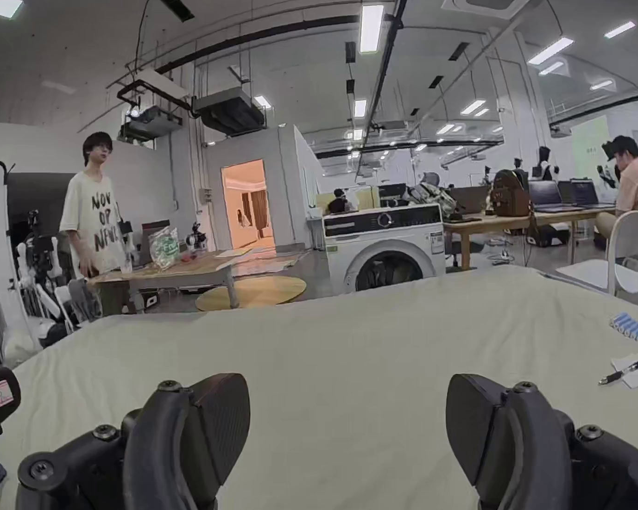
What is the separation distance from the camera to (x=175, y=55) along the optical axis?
3982mm

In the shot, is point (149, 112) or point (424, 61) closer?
point (149, 112)

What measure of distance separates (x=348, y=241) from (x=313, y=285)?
216.3 cm

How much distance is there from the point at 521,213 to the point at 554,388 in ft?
3.820

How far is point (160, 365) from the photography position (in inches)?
22.57

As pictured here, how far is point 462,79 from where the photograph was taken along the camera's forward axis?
5.799 meters

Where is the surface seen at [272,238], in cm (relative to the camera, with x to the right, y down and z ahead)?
(-123.2, -44.3, 686.1)

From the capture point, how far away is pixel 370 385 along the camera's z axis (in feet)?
1.358

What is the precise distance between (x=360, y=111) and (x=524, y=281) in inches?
281.09

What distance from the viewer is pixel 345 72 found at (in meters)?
6.701

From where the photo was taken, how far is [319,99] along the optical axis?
23.960 ft

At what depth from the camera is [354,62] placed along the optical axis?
6257mm

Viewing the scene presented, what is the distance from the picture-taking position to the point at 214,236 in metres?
6.336

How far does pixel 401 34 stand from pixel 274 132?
406.3 cm

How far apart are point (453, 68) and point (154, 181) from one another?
29.071 ft

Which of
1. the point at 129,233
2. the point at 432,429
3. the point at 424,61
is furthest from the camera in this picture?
the point at 424,61

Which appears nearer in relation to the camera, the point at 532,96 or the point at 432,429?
the point at 432,429

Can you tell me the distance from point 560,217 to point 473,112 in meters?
7.420

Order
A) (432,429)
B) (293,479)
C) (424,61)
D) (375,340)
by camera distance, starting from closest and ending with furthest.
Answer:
(293,479)
(432,429)
(375,340)
(424,61)

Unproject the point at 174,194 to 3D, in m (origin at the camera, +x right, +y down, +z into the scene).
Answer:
(-3.409, -1.409, 5.563)

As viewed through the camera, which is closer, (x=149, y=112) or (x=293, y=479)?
(x=293, y=479)

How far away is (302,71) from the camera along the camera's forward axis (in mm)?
6455

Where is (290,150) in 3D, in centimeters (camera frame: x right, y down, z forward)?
(-71.0, -249.0, 599.5)
